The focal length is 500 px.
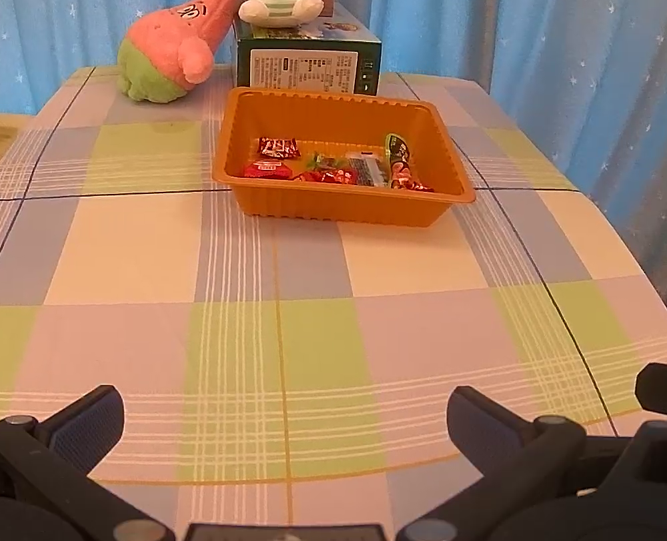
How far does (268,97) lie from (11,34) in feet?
3.000

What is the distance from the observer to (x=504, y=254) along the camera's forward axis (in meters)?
0.543

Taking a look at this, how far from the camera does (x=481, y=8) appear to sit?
0.842 metres

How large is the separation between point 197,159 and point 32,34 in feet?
2.700

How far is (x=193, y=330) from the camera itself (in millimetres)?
415

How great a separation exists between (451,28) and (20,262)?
2.939 feet

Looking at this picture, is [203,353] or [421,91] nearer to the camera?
[203,353]

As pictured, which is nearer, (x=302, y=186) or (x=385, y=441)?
(x=385, y=441)

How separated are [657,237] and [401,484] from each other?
1.211m

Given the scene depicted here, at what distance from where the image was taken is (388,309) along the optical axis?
1.513ft

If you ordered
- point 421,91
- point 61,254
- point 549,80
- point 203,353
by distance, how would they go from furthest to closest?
point 549,80 > point 421,91 > point 61,254 > point 203,353

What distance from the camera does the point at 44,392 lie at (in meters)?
0.343

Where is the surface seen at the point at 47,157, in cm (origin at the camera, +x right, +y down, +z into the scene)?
(-37.7, -15.2, 57.5)

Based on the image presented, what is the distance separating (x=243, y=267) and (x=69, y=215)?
0.215m

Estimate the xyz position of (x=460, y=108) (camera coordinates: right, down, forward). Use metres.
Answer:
(0.225, -0.280, 0.821)

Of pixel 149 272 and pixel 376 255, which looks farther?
pixel 376 255

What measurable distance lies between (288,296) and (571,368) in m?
0.280

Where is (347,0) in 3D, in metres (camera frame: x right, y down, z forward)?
(0.035, -0.505, 0.838)

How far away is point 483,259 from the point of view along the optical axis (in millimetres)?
533

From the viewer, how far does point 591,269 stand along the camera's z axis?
1.788 ft

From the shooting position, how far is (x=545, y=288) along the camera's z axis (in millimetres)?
511

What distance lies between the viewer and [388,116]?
2.101 ft

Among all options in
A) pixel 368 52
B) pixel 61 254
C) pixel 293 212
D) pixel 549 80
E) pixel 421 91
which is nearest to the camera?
pixel 61 254
